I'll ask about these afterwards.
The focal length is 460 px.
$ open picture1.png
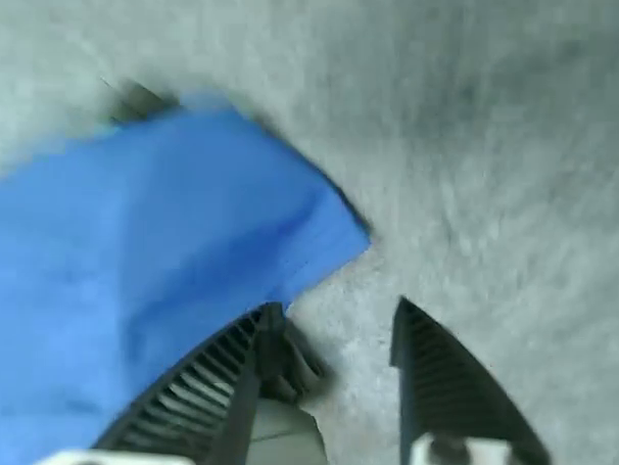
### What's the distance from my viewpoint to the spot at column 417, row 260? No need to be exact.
20 centimetres

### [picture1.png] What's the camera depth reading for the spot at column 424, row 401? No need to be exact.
9 centimetres

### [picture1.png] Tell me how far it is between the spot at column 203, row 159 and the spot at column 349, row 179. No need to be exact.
6 centimetres

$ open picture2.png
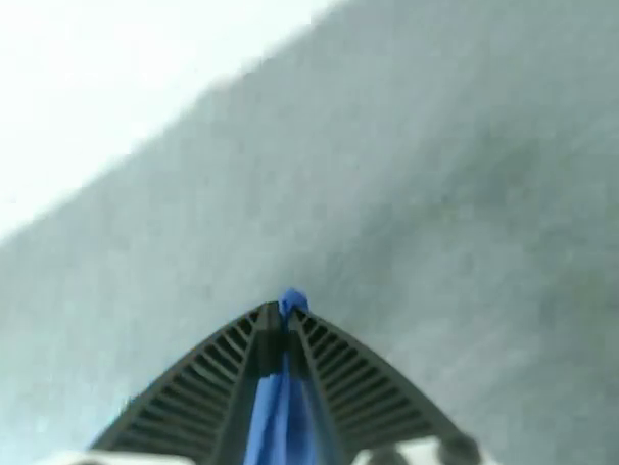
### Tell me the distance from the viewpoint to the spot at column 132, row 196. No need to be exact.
47 centimetres

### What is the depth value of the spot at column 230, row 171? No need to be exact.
43 centimetres

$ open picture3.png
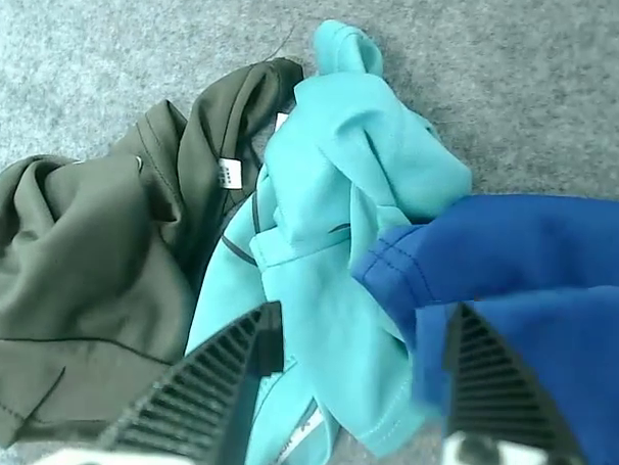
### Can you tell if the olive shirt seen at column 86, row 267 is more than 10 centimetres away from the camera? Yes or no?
yes

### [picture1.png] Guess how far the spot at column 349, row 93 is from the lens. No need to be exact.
19 centimetres

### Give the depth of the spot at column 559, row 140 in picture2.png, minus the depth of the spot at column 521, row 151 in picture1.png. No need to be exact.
15 centimetres

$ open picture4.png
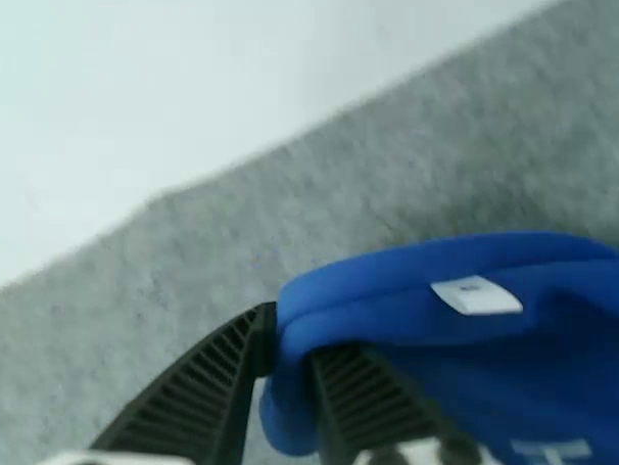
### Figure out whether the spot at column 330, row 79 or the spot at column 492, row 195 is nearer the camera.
the spot at column 492, row 195

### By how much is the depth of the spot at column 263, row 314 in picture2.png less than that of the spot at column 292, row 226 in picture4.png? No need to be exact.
14 centimetres

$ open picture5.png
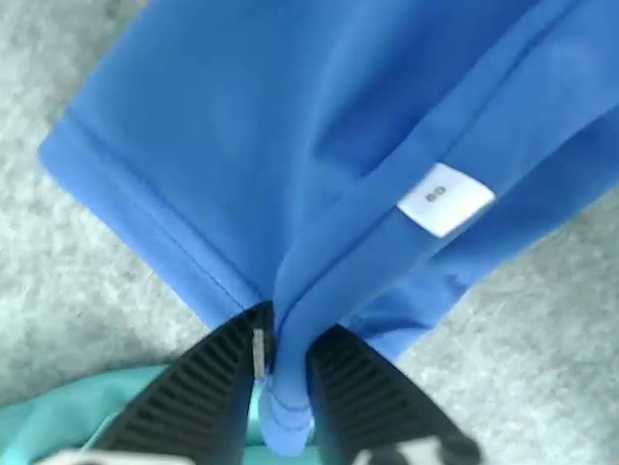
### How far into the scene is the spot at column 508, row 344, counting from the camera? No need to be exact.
19 centimetres

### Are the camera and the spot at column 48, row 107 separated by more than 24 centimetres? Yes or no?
no

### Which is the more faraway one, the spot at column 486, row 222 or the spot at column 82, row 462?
the spot at column 486, row 222

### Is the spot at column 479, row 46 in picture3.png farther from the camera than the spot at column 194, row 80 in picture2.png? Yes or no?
no

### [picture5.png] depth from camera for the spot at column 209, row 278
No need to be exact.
15 centimetres

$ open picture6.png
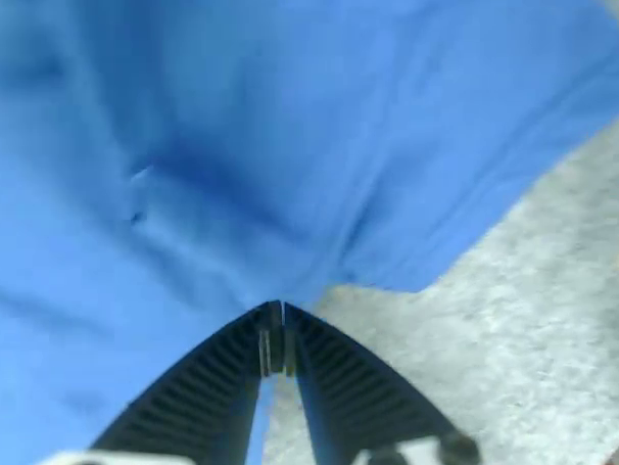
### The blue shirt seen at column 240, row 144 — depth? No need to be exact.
15 centimetres

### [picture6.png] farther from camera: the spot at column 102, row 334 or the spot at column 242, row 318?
the spot at column 102, row 334

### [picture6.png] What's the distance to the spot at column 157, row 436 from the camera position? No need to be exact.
8 centimetres

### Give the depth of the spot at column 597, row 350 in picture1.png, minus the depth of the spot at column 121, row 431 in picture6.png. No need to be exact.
10 centimetres

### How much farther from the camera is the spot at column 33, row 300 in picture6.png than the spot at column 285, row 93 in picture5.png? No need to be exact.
4 centimetres

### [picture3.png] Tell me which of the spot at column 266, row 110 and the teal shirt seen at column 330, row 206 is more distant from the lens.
the spot at column 266, row 110

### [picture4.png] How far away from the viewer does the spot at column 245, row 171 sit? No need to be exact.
29 centimetres

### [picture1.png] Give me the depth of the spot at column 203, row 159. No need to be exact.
20 centimetres

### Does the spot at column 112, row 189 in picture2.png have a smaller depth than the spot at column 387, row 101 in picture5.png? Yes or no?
no

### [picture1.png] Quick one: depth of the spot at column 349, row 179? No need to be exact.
20 centimetres

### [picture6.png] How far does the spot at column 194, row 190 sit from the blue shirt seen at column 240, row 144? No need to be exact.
2 centimetres

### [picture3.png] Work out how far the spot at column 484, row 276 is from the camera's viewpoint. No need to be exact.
18 centimetres

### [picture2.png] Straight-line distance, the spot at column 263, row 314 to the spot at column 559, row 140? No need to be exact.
29 centimetres

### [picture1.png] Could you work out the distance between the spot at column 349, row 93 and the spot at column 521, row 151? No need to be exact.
7 centimetres

